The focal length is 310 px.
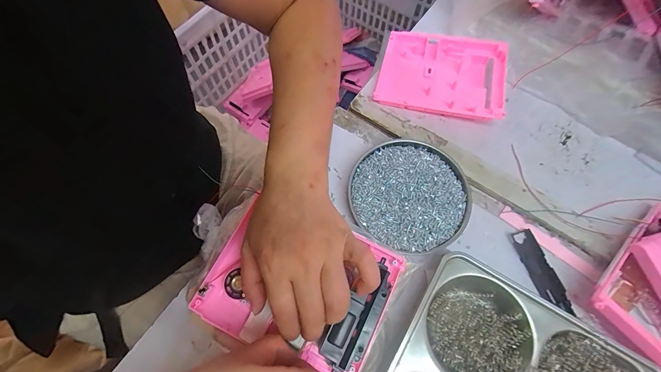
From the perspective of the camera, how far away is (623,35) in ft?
1.43

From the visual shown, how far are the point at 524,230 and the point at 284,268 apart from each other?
28.5 centimetres

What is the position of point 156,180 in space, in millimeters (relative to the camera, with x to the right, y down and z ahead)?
(-219, -7, 391)

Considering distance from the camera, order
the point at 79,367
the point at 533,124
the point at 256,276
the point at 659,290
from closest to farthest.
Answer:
the point at 256,276 < the point at 659,290 < the point at 533,124 < the point at 79,367

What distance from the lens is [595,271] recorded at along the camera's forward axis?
13.36 inches

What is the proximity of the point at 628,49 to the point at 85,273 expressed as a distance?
763mm

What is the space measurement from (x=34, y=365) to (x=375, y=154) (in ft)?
3.10

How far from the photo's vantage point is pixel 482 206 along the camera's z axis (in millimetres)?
373

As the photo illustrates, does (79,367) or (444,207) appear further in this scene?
(79,367)

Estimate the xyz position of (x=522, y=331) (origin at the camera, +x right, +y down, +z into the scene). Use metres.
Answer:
(0.180, 0.137, 0.292)

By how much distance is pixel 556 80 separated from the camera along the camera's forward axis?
1.363 ft

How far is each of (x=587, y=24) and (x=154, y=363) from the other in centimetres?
69.4

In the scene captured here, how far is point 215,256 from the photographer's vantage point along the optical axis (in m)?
0.31

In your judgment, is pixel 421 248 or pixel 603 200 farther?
pixel 603 200

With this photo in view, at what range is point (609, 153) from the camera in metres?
0.39

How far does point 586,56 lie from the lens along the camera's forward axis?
15.96 inches

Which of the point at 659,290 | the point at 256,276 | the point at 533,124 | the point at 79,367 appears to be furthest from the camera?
the point at 79,367

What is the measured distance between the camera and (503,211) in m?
0.37

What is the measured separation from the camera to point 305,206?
25.8cm

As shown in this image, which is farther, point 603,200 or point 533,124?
point 533,124

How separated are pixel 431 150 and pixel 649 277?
9.39 inches

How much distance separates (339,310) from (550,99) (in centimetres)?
40.4

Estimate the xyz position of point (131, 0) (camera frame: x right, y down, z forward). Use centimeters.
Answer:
(-19.3, -18.0, 30.1)
